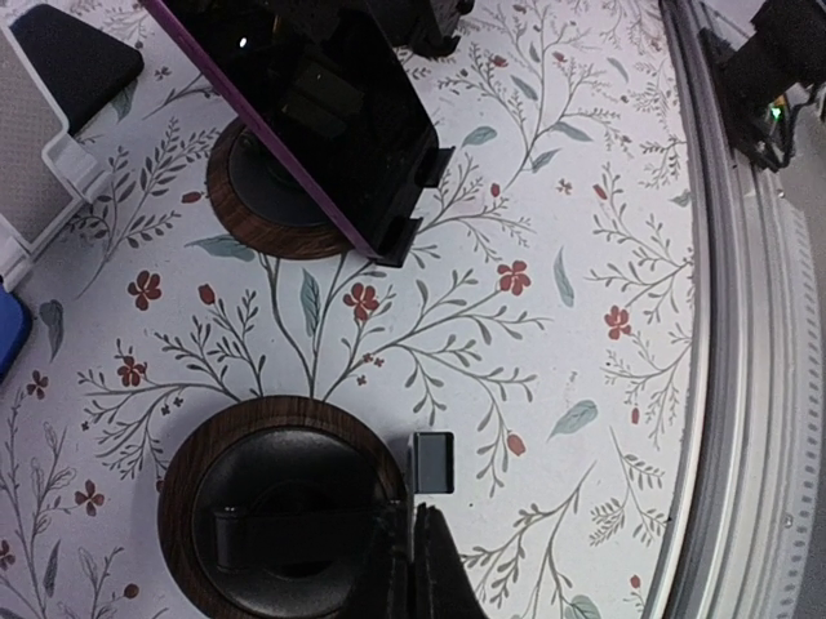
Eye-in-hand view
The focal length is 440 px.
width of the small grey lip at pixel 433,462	1.7 centimetres
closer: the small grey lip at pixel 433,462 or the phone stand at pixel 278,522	The phone stand
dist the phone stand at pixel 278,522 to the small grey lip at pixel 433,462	6.4 centimetres
